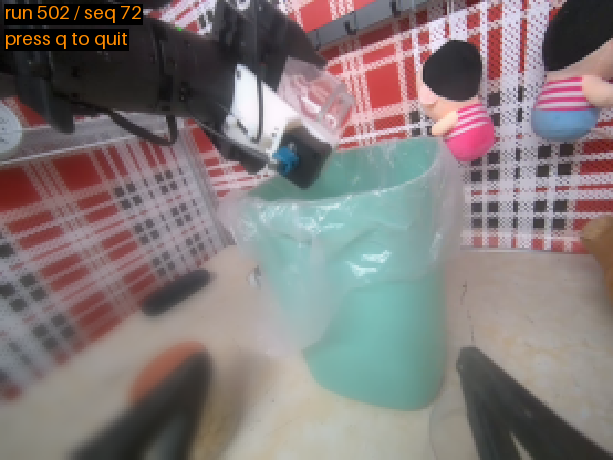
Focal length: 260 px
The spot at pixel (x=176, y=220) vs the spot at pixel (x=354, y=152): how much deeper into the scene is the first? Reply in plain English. It's 477mm deeper.
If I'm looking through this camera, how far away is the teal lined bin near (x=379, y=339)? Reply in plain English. 247mm, roughly.
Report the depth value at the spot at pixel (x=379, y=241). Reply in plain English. Around 195mm.
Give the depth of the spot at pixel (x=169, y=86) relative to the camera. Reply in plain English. 181mm from the camera.
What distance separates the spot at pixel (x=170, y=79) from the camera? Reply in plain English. Approximately 179mm.
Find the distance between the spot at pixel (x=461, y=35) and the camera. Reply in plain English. Roughly 420mm from the viewpoint.
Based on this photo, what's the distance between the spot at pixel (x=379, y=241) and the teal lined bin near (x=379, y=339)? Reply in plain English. ~106mm
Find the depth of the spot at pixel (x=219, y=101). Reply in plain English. The spot at pixel (x=219, y=101) sits about 200mm away.
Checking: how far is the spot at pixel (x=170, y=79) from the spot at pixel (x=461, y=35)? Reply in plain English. It's about 489mm.
